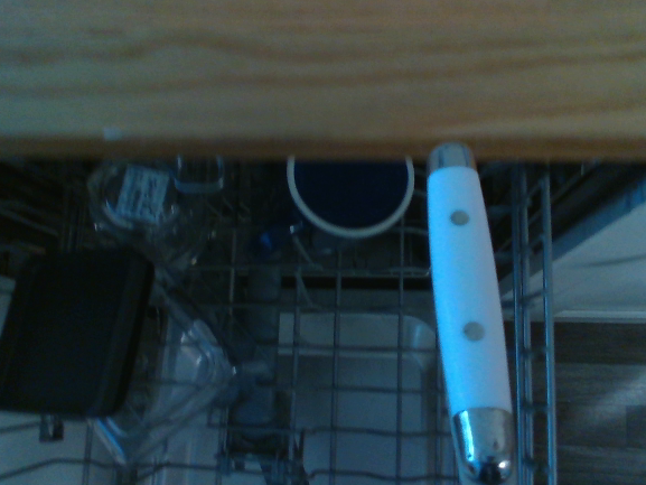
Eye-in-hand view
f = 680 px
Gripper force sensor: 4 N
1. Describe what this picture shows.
A dim view down into a wire dishwasher rack holding clear containers, a dark rectangular item, a round item with a pale rim and a dark blue inside, and a white handle with metal ends, with a wooden edge across the top.
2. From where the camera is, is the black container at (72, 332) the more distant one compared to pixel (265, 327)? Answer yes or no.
no
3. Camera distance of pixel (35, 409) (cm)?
approx. 39.1 centimeters
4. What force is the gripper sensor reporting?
The gripper force sensor reports 4 N.
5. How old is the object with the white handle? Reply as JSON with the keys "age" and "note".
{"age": null, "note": "The photo can't show how old it is."}
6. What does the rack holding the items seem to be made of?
The rack seems to be made of metal wire.
